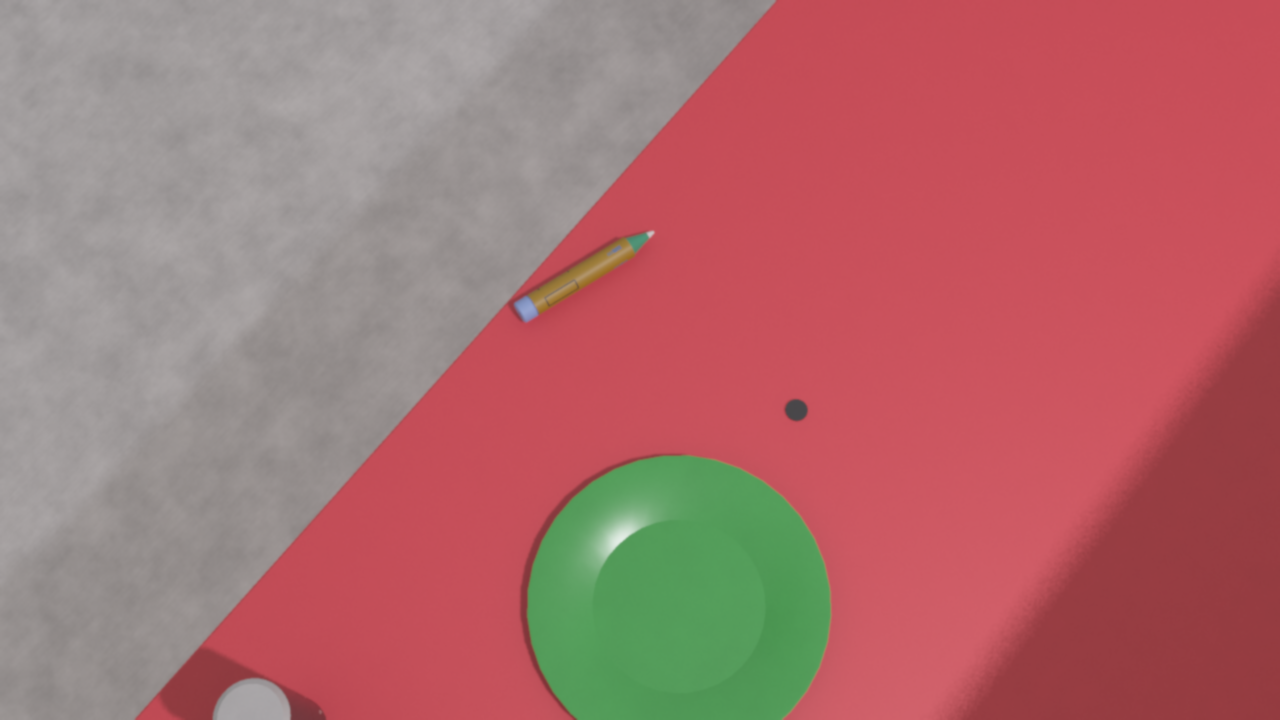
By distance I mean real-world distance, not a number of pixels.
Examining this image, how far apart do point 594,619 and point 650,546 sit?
7.2cm

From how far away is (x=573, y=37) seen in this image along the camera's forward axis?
6.911ft

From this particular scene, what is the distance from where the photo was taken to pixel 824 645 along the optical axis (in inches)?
46.19

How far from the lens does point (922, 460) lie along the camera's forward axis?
48.48 inches

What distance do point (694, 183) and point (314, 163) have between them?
895 mm

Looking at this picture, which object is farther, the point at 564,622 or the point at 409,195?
the point at 409,195

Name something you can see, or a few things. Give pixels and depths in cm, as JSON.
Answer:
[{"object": "coin", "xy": [796, 410], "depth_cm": 124.3}]

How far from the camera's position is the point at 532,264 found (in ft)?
6.580

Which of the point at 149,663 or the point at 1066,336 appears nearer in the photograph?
the point at 1066,336

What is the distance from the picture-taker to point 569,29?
6.924 ft

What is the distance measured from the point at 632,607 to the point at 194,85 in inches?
48.01

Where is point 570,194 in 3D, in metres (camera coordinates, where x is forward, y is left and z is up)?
(2.035, 0.092, 0.220)

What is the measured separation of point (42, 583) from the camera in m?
1.885

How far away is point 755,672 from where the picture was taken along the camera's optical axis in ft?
3.852

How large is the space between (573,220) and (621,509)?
870mm

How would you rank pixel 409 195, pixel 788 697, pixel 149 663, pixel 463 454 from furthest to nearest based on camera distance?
1. pixel 409 195
2. pixel 149 663
3. pixel 463 454
4. pixel 788 697

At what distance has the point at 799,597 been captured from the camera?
3.897 ft

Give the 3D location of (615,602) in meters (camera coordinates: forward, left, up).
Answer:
(1.195, 0.019, -0.189)
